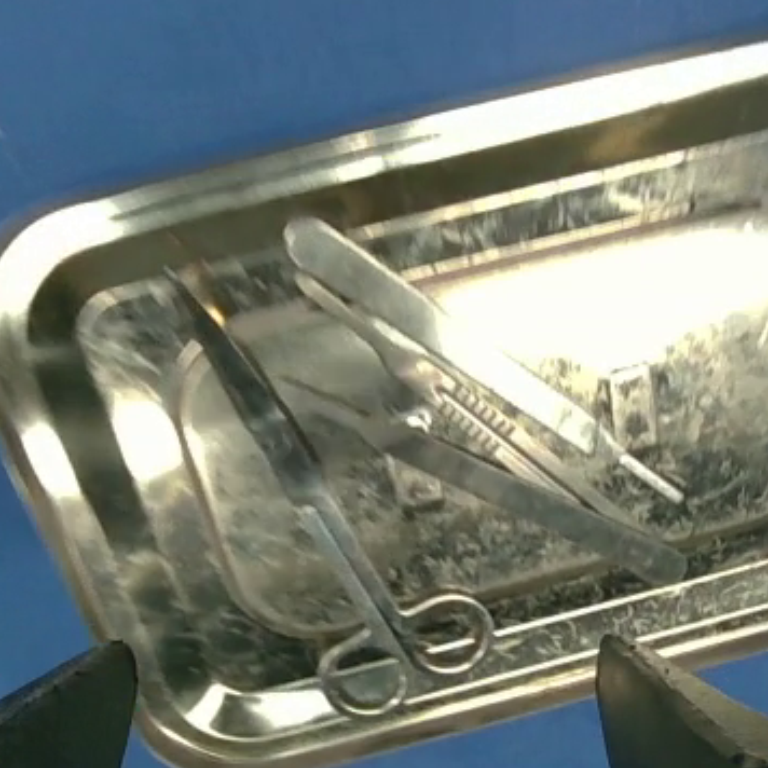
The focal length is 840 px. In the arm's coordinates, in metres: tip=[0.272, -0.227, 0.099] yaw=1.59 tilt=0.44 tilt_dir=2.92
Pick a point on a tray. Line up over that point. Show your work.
Tray: pixel (736, 244)
Where the gripper would land: (343, 486)
Gap right in the picture ≈ 0.097 m
Gap up in the picture ≈ 0.060 m
Picture right, in the arm's axes = (cos(yaw), sin(yaw)) = (cos(1.59), sin(1.59)) = (-0.019, 1.000)
Picture up, in the arm's axes = (-sin(yaw), cos(yaw)) = (-1.000, -0.019)
Move = gap right × picture right + gap up × picture up = 0.097 × (-0.019, 1.000) + 0.060 × (-1.000, -0.019) = (-0.062, 0.096) m
New position = tip + move = (0.272, -0.227) + (-0.062, 0.096) = (0.210, -0.131) m
Length of the move = √((-0.062)² + 0.096²) = 0.114 m
Lined up before the move (within 0.02 m)? 0.114 ≥ 0.02, so no
